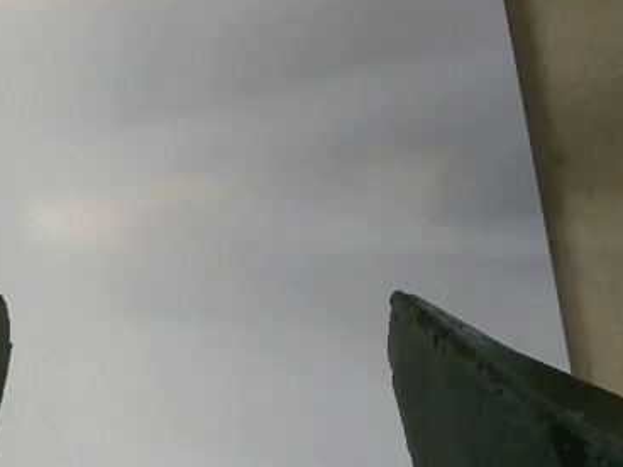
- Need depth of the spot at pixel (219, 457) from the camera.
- 0.272 m
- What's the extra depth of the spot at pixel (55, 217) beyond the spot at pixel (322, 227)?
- 0.040 m
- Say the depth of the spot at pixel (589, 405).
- 0.094 m
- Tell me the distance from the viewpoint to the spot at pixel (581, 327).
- 0.184 m
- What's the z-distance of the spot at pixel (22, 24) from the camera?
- 0.206 m
